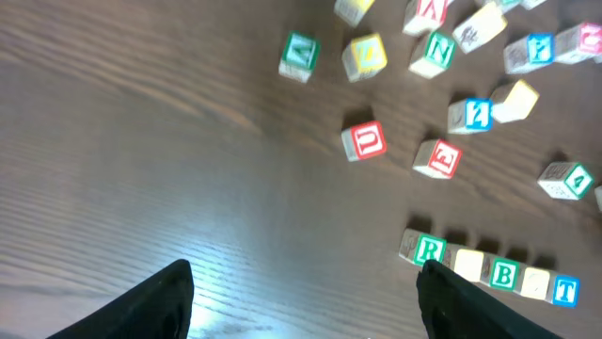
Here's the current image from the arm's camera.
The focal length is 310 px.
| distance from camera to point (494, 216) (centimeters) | 34 |
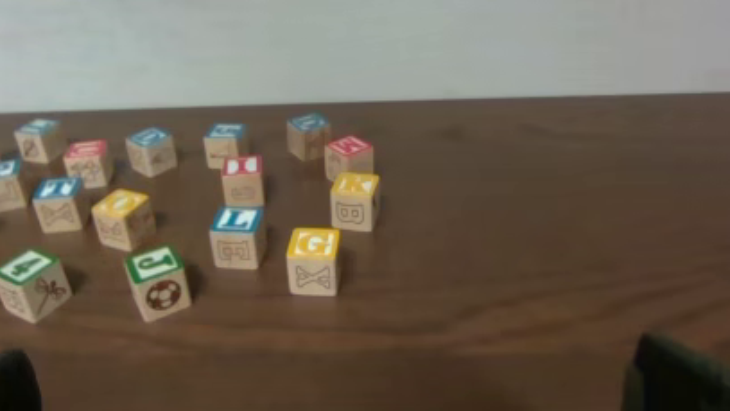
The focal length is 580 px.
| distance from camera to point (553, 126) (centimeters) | 56 |
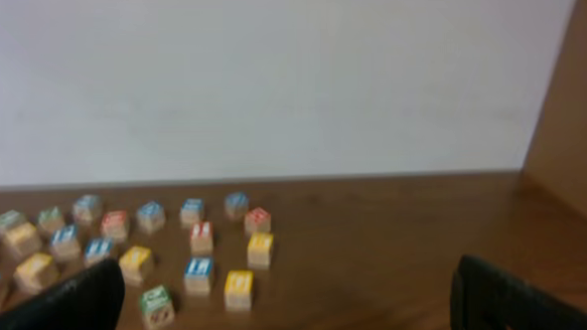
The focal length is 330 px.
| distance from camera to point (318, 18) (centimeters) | 53 |
